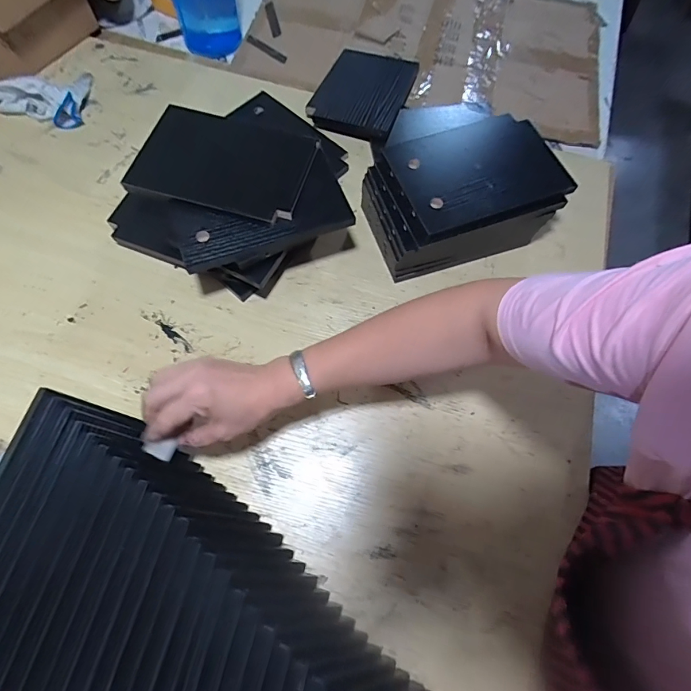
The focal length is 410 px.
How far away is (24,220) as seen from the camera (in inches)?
21.91

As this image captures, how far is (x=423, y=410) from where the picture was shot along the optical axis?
1.633 ft

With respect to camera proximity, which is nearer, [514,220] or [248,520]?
[248,520]

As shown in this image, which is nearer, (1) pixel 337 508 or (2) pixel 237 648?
(2) pixel 237 648

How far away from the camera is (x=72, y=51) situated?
0.669 m

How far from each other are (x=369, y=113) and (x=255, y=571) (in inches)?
24.18

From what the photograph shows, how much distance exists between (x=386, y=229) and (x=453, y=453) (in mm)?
283

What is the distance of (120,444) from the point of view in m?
0.368

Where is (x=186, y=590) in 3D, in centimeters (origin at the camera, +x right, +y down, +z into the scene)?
(-12.5, 19.2, 32.3)

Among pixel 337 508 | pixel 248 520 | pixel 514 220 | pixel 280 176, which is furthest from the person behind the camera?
pixel 280 176

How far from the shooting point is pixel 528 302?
1.014 ft

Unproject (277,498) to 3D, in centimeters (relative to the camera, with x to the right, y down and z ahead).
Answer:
(-7.5, 16.9, 45.5)

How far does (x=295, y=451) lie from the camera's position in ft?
1.556

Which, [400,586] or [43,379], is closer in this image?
[400,586]

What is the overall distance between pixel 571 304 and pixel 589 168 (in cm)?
49.1

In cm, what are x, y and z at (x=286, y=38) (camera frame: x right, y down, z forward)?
(-10.4, -53.8, 72.2)

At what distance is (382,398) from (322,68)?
640 mm

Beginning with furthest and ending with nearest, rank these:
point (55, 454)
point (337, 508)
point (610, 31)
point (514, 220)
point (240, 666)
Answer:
point (610, 31) → point (514, 220) → point (337, 508) → point (55, 454) → point (240, 666)

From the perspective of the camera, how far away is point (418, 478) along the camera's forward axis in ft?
1.537

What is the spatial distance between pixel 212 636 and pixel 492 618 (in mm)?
276

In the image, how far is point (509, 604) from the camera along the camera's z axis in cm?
42.0

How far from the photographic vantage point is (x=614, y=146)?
5.166 feet

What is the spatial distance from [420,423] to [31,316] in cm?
49.7
